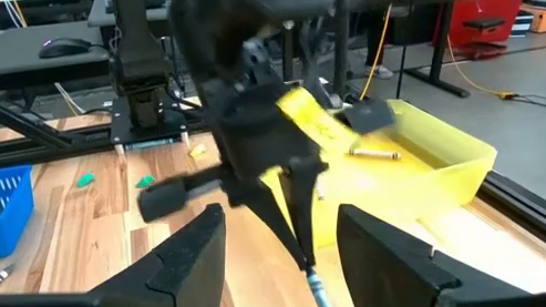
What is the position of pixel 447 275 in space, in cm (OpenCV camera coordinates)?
(3.1, 2.2, 6.6)

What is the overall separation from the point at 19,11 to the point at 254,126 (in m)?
2.992

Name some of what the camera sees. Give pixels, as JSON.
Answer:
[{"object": "crayon", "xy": [321, 298]}]

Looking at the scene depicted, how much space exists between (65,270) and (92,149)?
0.263 meters

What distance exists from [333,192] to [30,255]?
0.359m

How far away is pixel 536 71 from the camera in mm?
3386

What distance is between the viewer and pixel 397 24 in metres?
3.461

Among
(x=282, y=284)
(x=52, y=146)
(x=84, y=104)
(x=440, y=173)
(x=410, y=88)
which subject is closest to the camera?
(x=282, y=284)

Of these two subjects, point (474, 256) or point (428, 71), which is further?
point (428, 71)

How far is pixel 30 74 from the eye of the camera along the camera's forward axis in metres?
0.849

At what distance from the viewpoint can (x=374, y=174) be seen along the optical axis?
0.495m

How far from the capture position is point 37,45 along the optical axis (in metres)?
0.993

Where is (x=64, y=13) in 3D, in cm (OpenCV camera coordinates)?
(-157.3, -105.4, 262.6)

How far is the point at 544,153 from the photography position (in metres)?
2.166

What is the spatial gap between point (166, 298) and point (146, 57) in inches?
20.80

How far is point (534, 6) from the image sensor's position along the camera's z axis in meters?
4.258

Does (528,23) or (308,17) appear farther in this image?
(528,23)

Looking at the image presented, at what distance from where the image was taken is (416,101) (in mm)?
2887
